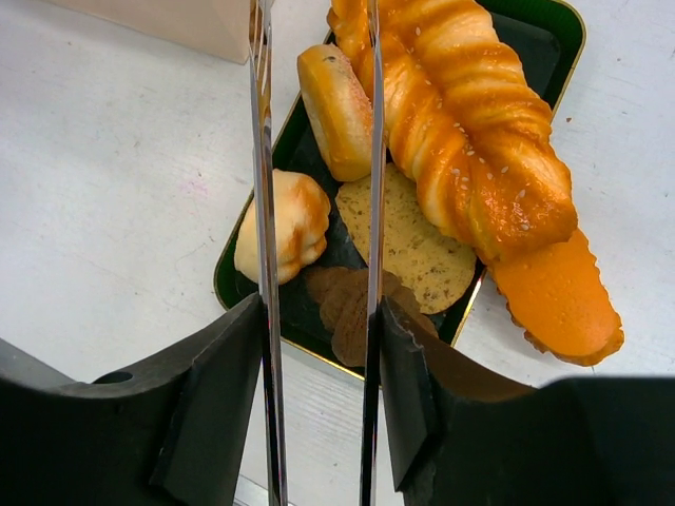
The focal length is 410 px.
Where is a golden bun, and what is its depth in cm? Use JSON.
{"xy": [335, 111], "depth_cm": 25.7}
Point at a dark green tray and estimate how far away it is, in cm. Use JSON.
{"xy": [548, 37], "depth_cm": 32.1}
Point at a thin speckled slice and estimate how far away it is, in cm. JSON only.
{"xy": [406, 248], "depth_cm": 29.2}
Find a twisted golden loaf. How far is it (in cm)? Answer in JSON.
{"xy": [464, 137], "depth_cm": 25.0}
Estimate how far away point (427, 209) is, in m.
0.255
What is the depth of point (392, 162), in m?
0.298
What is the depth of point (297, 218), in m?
0.256
